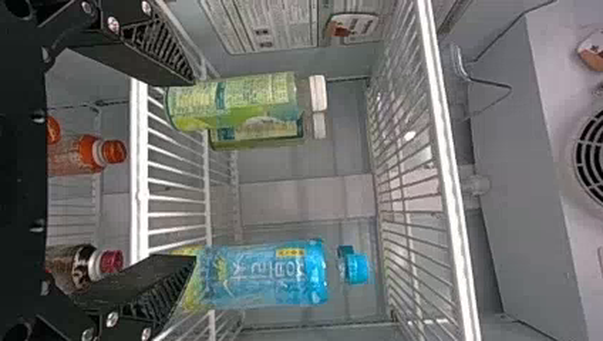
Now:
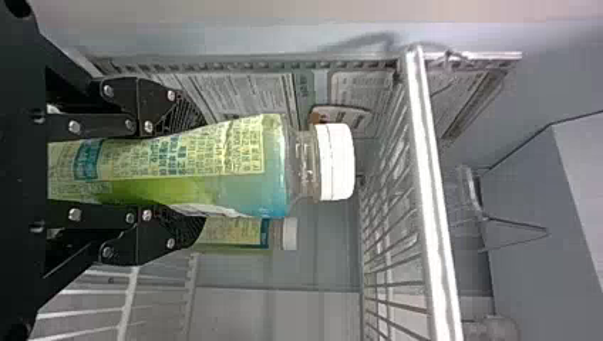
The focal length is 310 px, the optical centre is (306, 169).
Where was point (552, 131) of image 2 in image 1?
[525, 18]
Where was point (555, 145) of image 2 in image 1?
[527, 31]
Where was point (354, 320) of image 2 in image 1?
[369, 193]
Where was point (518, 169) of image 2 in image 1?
[498, 57]
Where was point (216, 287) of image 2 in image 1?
[256, 182]
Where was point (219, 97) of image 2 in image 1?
[253, 13]
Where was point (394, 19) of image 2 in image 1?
out of view
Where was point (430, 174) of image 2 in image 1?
[432, 53]
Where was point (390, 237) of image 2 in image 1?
[398, 117]
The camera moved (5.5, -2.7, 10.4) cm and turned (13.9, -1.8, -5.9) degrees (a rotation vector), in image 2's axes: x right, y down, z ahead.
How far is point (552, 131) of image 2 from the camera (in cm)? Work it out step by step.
Match in image 1: (525, 18)
Lens distortion: small
Corrected for the turn = (525, 18) rotated by (-13.9, 1.8, 5.9) degrees = (533, 122)
Shift in x = 533 - 552 = -19 px
Pixels from centre = 533 - 306 = 227 px
Depth = (focal length × move right - pixels from centre × move ahead) / shift = (310 × 5.5 - 227 × 10.4) / (-19) = (1705 - 2360.8) / (-19) = -655.8 / (-19) = 34.5 cm
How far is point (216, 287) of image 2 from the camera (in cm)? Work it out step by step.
Match in image 1: (256, 182)
Lens distortion: small
Corrected for the turn = (256, 182) rotated by (-13.9, 1.8, 5.9) degrees = (259, 254)
Shift in x = 259 - 216 = 43 px
Pixels from centre = 259 - 306 = -47 px
Depth = (focal length × move right - pixels from centre × move ahead) / shift = (310 × 5.5 - (-47) × 10.4) / 43 = (1705 - (-488.8)) / 43 = 2193.8 / 43 = 51.0 cm
